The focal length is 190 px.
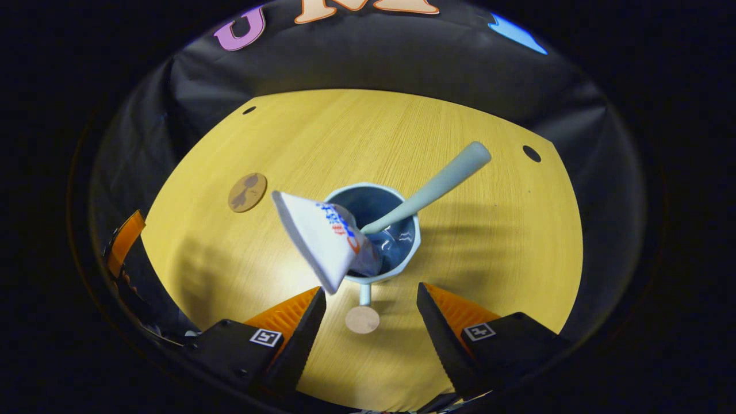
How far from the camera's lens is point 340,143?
0.290 m

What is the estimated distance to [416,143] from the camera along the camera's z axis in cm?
27.8

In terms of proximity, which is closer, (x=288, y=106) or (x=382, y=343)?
(x=382, y=343)

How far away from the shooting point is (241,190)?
0.847 ft

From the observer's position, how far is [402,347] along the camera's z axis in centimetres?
14.3

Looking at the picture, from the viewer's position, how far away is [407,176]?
0.245 meters

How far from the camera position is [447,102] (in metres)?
0.359

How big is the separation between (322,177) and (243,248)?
0.163 meters

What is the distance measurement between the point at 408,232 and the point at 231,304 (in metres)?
0.255

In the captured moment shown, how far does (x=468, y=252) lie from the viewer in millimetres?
188

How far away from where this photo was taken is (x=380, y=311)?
0.166m

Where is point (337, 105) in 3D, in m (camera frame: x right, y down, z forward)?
(-0.071, -0.283, 0.363)

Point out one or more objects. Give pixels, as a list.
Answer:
- cup (376,233)
- toothpaste (322,236)

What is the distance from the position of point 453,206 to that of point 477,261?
0.083 meters

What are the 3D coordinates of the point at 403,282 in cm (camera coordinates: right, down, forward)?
(3.8, 8.4, 18.0)

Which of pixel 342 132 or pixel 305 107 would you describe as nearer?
pixel 342 132

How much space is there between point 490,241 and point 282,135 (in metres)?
0.413

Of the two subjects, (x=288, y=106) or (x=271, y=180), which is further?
(x=288, y=106)
